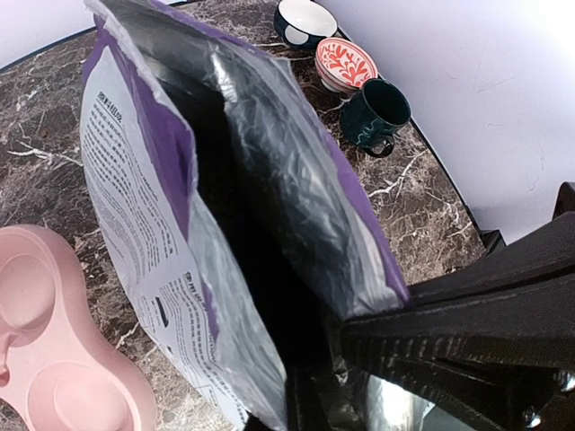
**Please report the distance between the lens and the red-patterned bowl at 346,65. I need it in centimetres. A rough figure will do.**
51 centimeters

**Quick one: point 39,233 or the dark bowl at 304,20, which is farther out from the camera?**
The dark bowl at 304,20

**Compute the depth of point 252,23 in camera coordinates. I need it in centimetres. A rough figure will do.**
50 centimeters

**Roughly how far is the dark bowl at 304,20 from the red-patterned bowl at 346,65 in the actual scene (centimetres)? A rough figure will do.**
11 centimeters

**Work out how far point 22,255 is from the camera's viewpoint. I need it in centimetres. A rough figure will do.**
28 centimeters

**What is the distance between the camera and point 525,231 (centimetres)? A rough figure will do.**
50 centimeters

**Between point 80,298 and point 481,315, which is further from where the shot was taken?**
Point 80,298

